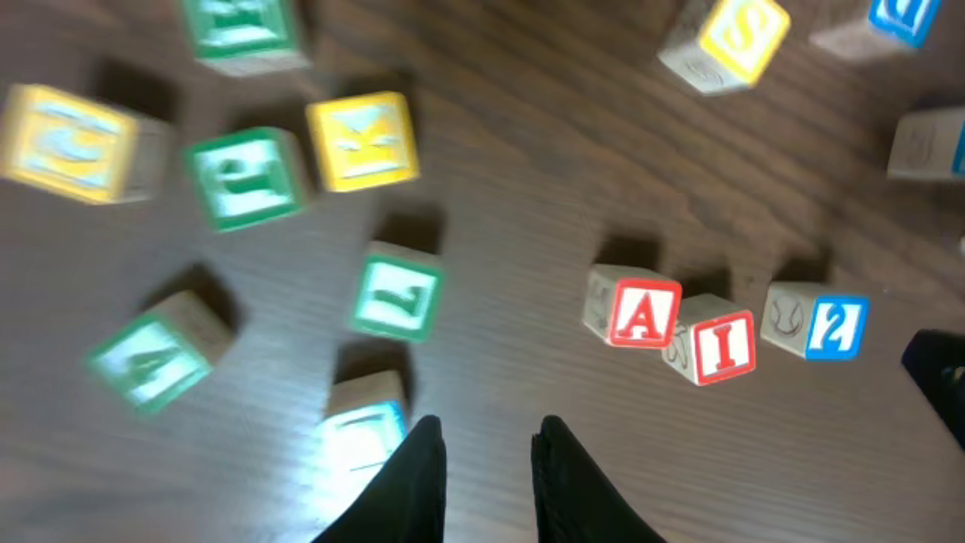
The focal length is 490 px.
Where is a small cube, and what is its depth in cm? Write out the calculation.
Pixel: (159, 356)
Edge pixels: (137, 320), (189, 386)
Apparent size = √((189 − 137)² + (386 − 320)²) = 84 px
Real size ≈ 2.9 cm
Depth = focal length × real size ÷ apparent size = 490 × 2.9 ÷ 84 = 16.9 cm
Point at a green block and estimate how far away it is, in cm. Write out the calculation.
Pixel: (246, 171)
Edge pixels: (236, 133), (261, 223)
Apparent size = √((261 − 236)² + (223 − 133)²) = 93 px
Real size ≈ 3.1 cm
Depth = focal length × real size ÷ apparent size = 490 × 3.1 ÷ 93 = 16.3 cm
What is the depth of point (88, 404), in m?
0.200
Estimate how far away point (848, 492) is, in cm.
28.8
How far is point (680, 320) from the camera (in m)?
0.221
